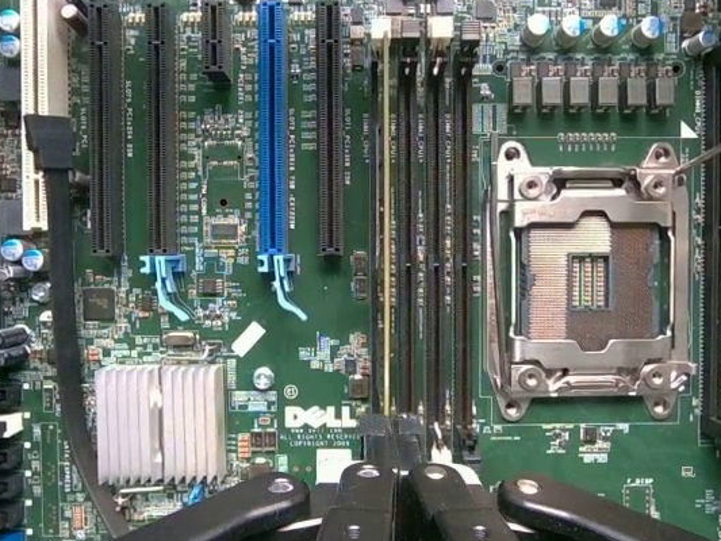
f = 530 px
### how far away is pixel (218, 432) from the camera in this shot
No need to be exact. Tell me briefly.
Looks like 19 centimeters.

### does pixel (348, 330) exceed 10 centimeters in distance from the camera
Yep

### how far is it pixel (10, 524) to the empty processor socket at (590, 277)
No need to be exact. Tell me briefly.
Close to 23 centimeters.

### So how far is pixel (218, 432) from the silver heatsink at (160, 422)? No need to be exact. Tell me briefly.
The distance is about 2 centimeters.

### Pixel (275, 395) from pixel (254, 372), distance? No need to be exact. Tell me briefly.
About 1 centimeter apart.

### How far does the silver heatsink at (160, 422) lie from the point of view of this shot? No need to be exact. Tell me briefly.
Its depth is about 19 centimeters.

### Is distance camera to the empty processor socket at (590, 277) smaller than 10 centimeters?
Nope

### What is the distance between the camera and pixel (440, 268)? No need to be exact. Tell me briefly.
Pixel (440, 268) sits about 20 centimeters away.

